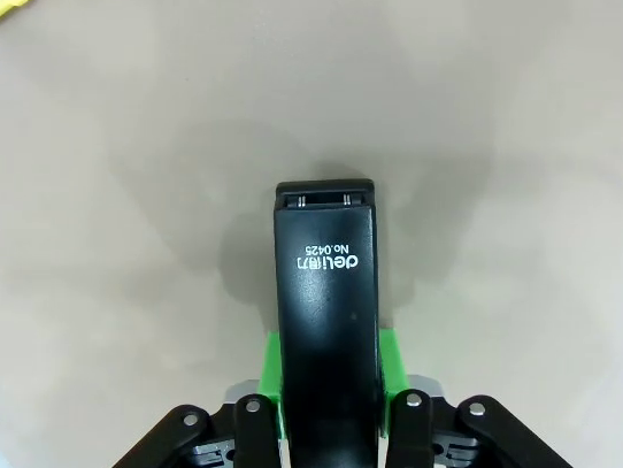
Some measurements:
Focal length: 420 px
Input: Which of the two, the spot at (59, 214) or the spot at (405, 1), is further from the camera?
Output: the spot at (59, 214)
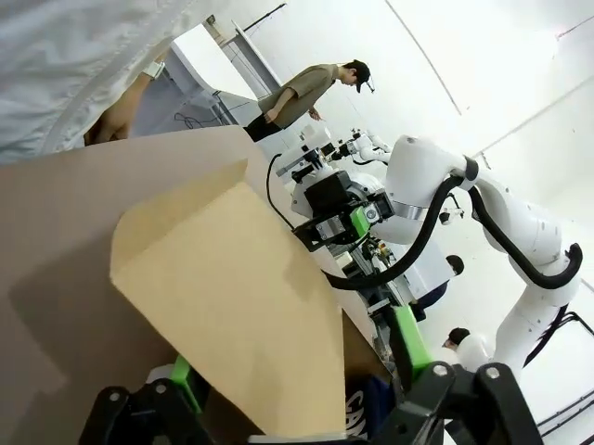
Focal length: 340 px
Input: Which of the two, the spot at (542, 181) or the spot at (106, 325), is further from the camera?
Output: the spot at (542, 181)
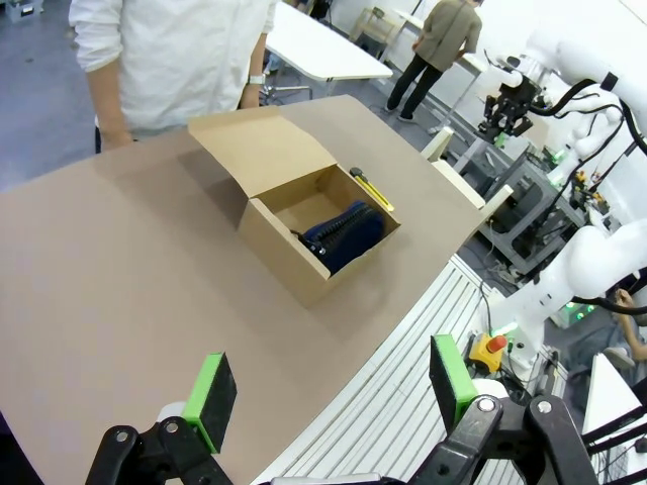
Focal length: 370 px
Input: Which of the two, the spot at (566, 222) or the spot at (106, 222), is further from the camera?
Output: the spot at (566, 222)
